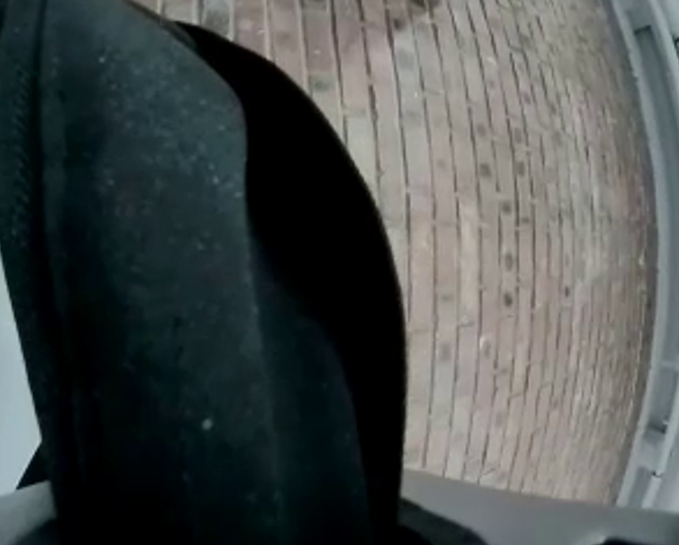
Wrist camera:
Question: Need to know the nearer one: point (510, 439) or point (436, 105).
Answer: point (436, 105)

Question: Please give distance of point (453, 332) from point (561, 182).
Answer: ~51.0 cm

Question: I'd like to know the distance between point (473, 121) and point (485, 77).
Answer: ~12.8 cm

Question: How far off is point (436, 105) from point (510, 439)?
Answer: ~76.1 cm

